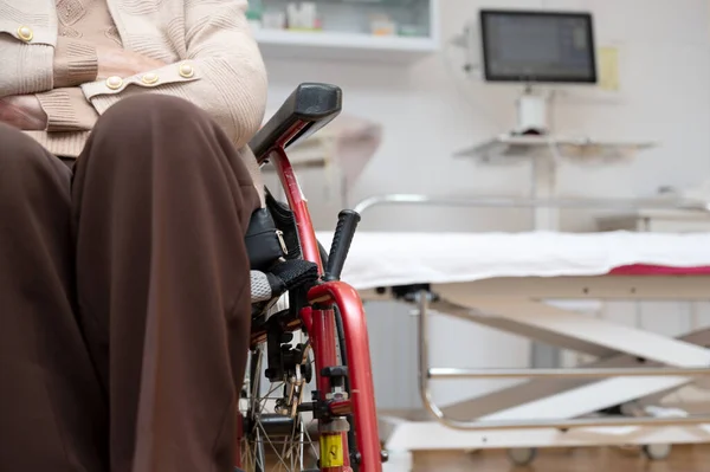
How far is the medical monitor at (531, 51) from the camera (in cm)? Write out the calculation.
Opposite edges: (481, 46), (594, 48)
Actual size ≈ 36.0 cm
Size in pixels = √((594 − 481)² + (48 − 46)²) = 113 px
Focal length ≈ 1690 px
Depth = focal length × actual size / size in pixels = 1690 × 36.0 / 113 = 538.4 cm
